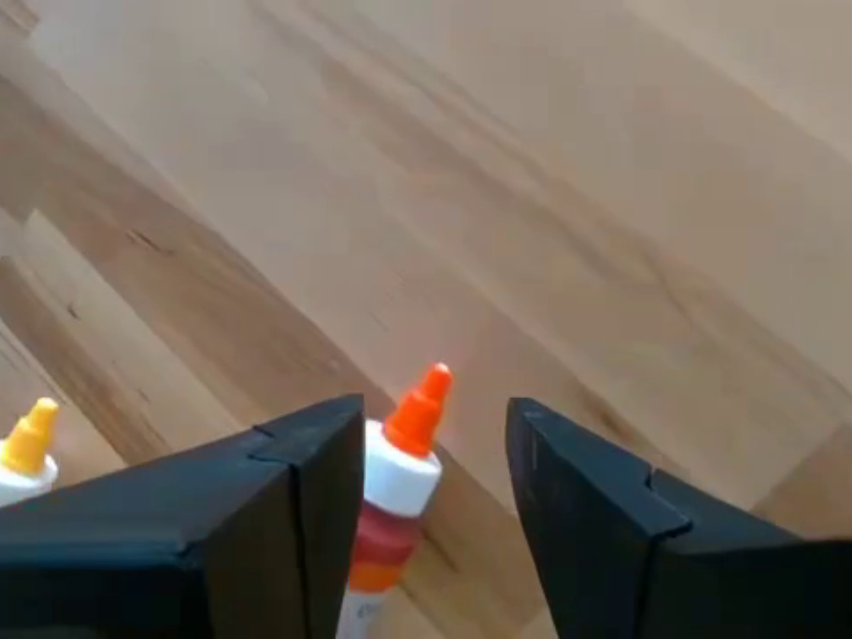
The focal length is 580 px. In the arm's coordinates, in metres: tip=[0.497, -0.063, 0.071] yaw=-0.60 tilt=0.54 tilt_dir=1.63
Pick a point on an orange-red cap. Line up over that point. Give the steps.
Orange-red cap: at (407, 444)
Spot straight below the gripper: (504, 394)
Offset right in the image ≈ -0.024 m
Offset up in the image ≈ -0.013 m
Image right, in the arm's axes = (cos(yaw), sin(yaw)) = (cos(-0.60), sin(-0.60)) = (0.825, -0.565)
Image up, in the arm's axes = (-sin(yaw), cos(yaw)) = (0.565, 0.825)
Move = offset right · image right + offset up · image up = -0.024 · (0.825, -0.565) + (-0.013) · (0.565, 0.825) = (-0.027, 0.003) m
New position = tip + move = (0.497, -0.063) + (-0.027, 0.003) = (0.470, -0.060) m
Length of the move = √((-0.027)² + 0.003²) = 0.027 m
Already lined up (within 0.02 m)? 0.027 ≥ 0.02, so no
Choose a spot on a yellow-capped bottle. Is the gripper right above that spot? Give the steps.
Yellow-capped bottle: at (13, 451)
Spot straight below the gripper: (504, 394)
Offset right in the image ≈ -0.166 m
Offset up in the image ≈ -0.021 m
Image right, in the arm's axes = (cos(yaw), sin(yaw)) = (cos(-0.60), sin(-0.60)) = (0.825, -0.565)
Image up, in the arm's axes = (-sin(yaw), cos(yaw)) = (0.565, 0.825)
Move = offset right · image right + offset up · image up = -0.166 · (0.825, -0.565) + (-0.021) · (0.565, 0.825) = (-0.149, 0.076) m
New position = tip + move = (0.497, -0.063) + (-0.149, 0.076) = (0.348, 0.013) m
Length of the move = √((-0.149)² + 0.076²) = 0.167 m
Lined up (within 0.02 m)? 0.167 ≥ 0.02, so no
